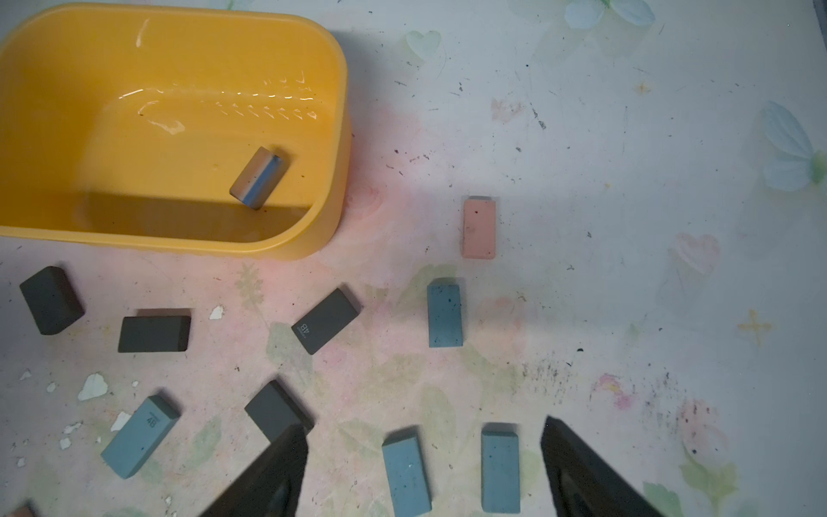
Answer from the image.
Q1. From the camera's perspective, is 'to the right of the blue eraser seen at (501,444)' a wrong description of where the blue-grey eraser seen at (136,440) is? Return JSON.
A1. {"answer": "yes"}

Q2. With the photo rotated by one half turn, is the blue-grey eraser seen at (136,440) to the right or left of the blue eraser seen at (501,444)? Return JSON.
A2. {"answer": "right"}

